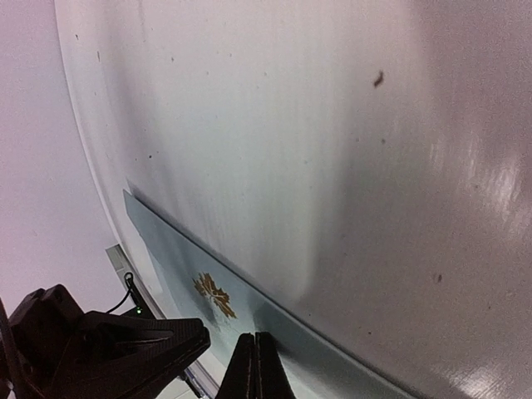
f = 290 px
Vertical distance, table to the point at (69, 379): 0.082 m
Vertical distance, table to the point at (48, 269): 0.178 m
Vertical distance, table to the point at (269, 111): 0.000 m
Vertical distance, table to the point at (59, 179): 0.069 m
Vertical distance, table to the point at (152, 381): 0.047 m
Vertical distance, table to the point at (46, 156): 0.077 m
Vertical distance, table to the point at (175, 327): 0.021 m
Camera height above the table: 0.034 m
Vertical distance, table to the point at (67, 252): 0.118 m
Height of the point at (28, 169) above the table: 0.122 m
